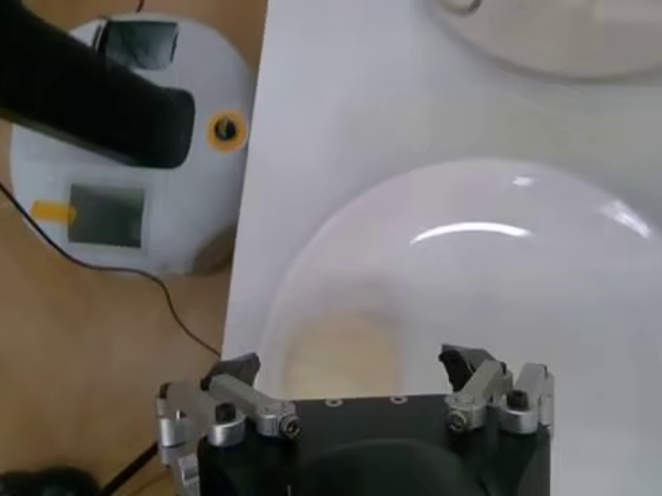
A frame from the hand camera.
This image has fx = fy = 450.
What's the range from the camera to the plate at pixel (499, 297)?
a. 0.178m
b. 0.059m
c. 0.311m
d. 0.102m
c
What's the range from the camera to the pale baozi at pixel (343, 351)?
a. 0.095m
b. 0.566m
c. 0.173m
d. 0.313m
d
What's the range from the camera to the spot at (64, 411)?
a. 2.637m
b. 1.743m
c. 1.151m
c
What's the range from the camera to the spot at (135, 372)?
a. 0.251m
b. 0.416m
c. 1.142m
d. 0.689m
c
